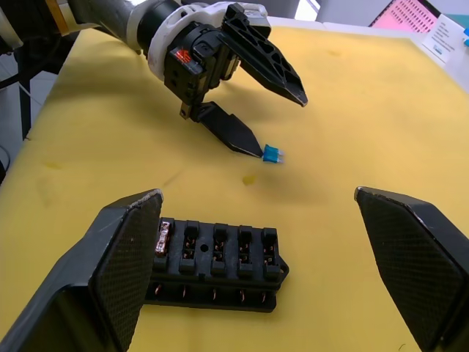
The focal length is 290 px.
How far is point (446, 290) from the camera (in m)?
0.061
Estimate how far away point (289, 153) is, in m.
0.265
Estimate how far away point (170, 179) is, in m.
0.226
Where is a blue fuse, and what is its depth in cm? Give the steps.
Position in the image: (272, 154)
Edge pixels: (263, 152), (283, 156)
Span in the image = √((283 − 263)² + (156 − 152)²) = 20 px
True span ≈ 1.9 cm
Distance from the camera = focal length × true span / span in the image = 290 × 1.9 / 20 = 27.6 cm
